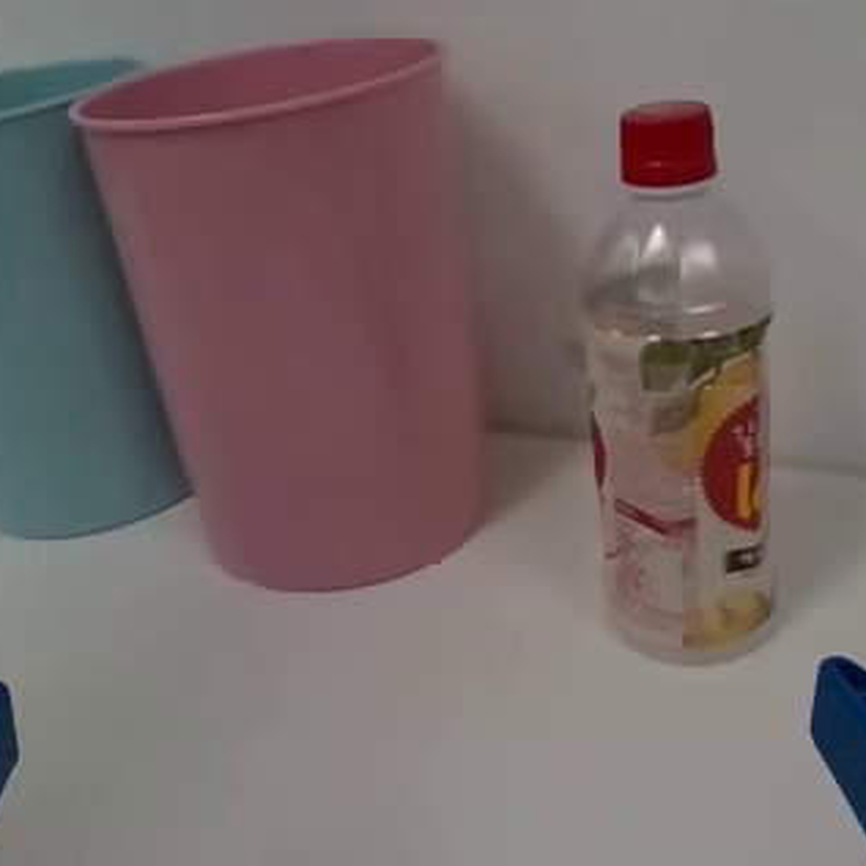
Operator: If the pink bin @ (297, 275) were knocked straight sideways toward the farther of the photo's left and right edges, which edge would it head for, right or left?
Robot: Right.
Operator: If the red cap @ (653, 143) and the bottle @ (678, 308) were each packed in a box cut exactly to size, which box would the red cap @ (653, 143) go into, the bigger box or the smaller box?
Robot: The smaller box.
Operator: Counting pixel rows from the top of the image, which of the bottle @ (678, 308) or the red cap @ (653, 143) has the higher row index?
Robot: The bottle.
